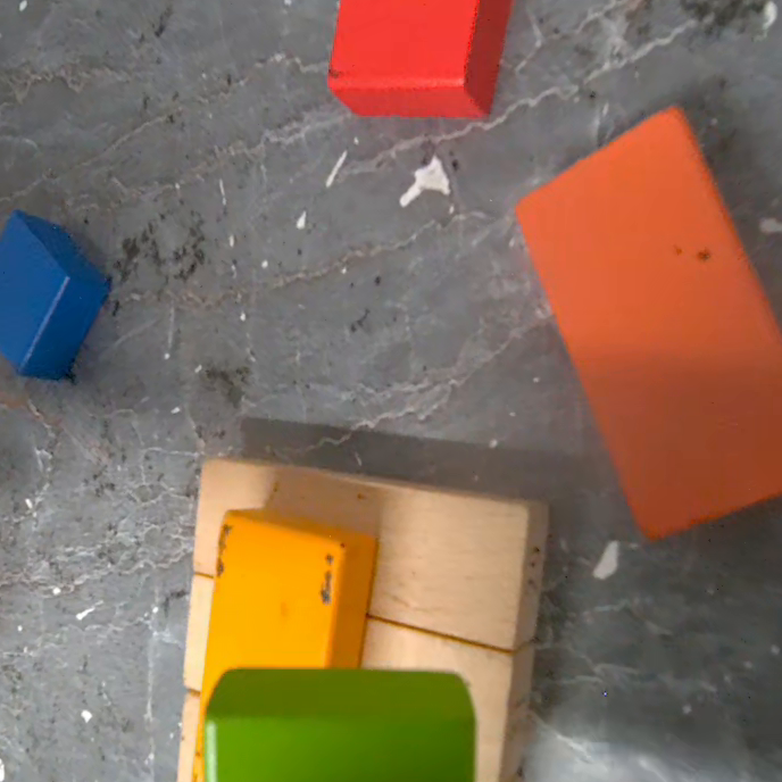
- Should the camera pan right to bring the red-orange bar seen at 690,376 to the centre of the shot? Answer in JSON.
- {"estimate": "yes"}
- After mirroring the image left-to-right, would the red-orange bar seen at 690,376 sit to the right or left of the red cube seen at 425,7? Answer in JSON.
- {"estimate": "left"}
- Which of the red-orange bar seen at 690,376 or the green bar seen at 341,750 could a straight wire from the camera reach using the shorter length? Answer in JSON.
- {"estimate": "the green bar"}
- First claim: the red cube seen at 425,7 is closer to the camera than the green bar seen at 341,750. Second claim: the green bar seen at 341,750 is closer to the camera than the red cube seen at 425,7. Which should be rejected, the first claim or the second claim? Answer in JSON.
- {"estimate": "the first claim"}
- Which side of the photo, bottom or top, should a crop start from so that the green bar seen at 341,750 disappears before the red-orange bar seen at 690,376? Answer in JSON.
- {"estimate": "bottom"}
